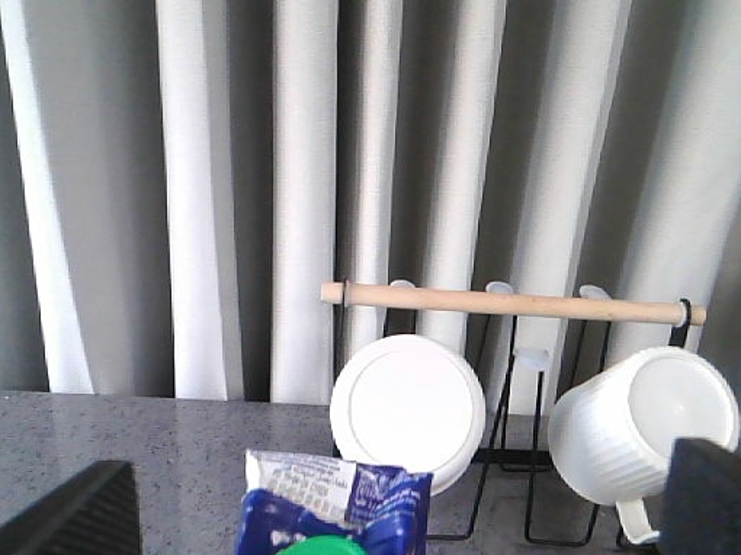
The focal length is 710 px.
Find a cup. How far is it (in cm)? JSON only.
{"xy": [616, 424], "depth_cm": 40.0}
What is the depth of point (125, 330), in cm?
62.1
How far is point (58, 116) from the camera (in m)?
0.520
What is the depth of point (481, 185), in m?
0.557
